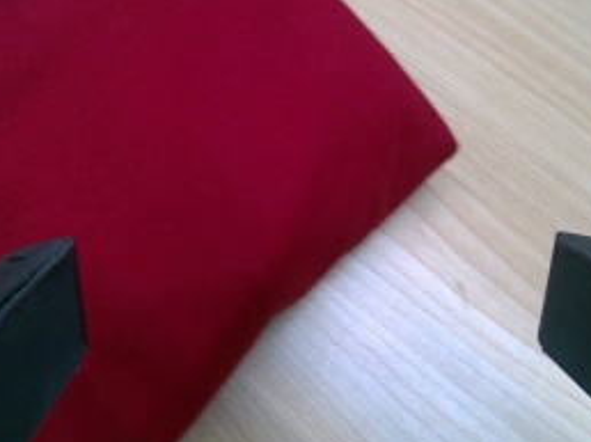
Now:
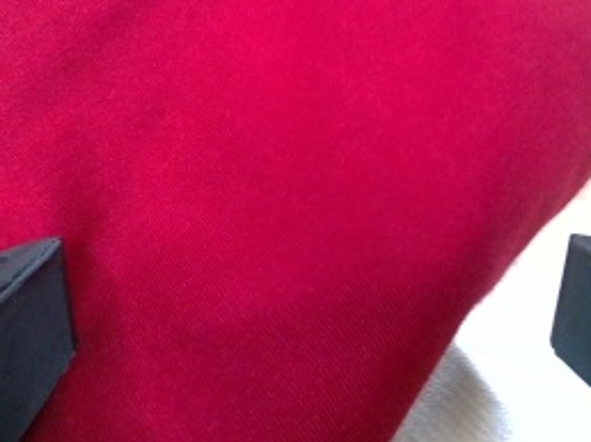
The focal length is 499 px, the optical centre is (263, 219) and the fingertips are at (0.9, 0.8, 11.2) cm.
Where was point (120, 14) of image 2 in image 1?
[37, 71]
